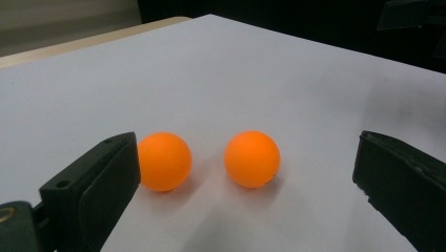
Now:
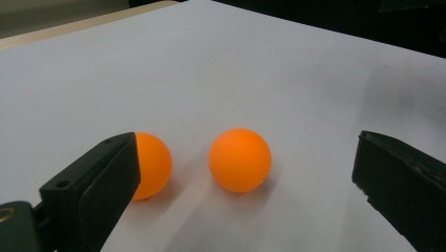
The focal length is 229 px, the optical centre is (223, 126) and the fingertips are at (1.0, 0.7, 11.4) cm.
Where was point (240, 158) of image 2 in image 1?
[253, 155]
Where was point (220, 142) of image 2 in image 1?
[234, 142]
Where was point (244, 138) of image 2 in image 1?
[256, 139]
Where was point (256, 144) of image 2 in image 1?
[266, 145]
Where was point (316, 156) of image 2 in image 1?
[320, 158]
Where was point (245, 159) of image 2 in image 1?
[257, 156]
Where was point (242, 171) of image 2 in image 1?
[254, 167]
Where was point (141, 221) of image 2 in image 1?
[163, 210]
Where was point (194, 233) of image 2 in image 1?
[211, 222]
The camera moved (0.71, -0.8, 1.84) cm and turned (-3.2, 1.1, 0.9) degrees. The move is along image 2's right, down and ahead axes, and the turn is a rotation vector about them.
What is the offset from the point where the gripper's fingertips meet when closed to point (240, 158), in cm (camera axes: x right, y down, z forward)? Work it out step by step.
In image 1: (253, 155)
Lens distortion: small
Corrected for the turn = (253, 155) rotated by (3.2, -1.1, -0.9) degrees = (249, 142)
Disparity in y = 142 - 158 = -16 px
Pixels from centre = 142 - 126 = 16 px
Depth = (focal length · move down - pixels from centre · move ahead) / disparity = (229 · (-0.8) - 16 · 1.84) / (-16) = (-183.2 - 29.44) / (-16) = -212.64 / (-16) = 13.3 cm
Right of the camera = (x - centre x) · depth / focal length = (240 - 223) · 13.3 / 229 = 1.0 cm
Down from the camera = (y - centre y) · depth / focal length = (158 - 126) · 13.3 / 229 = 1.9 cm
Offset = (right, down, depth) - fingertips = (1.0, 1.9, 13.3) - (1.0, 0.7, 11.4) = (0.0, 1.2, 1.9) cm
Would the fingertips close on that exact spot? maybe
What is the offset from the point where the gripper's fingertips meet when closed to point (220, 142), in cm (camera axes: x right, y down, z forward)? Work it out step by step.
In image 1: (234, 142)
Lens distortion: small
Corrected for the turn = (234, 142) rotated by (3.2, -1.1, -0.9) degrees = (230, 129)
Disparity in y = 129 - 142 = -13 px
Pixels from centre = 129 - 126 = 3 px
Depth = (focal length · move down - pixels from centre · move ahead) / disparity = (229 · (-0.8) - 3 · 1.84) / (-13) = (-183.2 - 5.52) / (-13) = -188.72 / (-13) = 14.5 cm
Right of the camera = (x - centre x) · depth / focal length = (220 - 223) · 14.5 / 229 = -0.2 cm
Down from the camera = (y - centre y) · depth / focal length = (142 - 126) · 14.5 / 229 = 1.0 cm
Offset = (right, down, depth) - fingertips = (-0.2, 1.0, 14.5) - (1.0, 0.7, 11.4) = (-1.2, 0.3, 3.1) cm
Would the fingertips close on that exact spot? no
